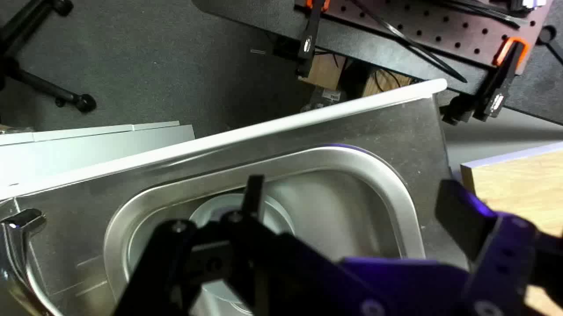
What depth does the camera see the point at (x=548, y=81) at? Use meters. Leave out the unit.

0.475

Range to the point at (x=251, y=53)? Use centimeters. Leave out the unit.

133.1

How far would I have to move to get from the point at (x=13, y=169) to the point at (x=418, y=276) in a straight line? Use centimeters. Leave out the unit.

66.6

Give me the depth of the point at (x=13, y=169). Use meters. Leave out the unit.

0.541

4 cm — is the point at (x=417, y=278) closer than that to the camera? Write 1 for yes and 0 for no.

0

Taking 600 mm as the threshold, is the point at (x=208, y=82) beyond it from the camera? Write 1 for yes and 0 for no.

1

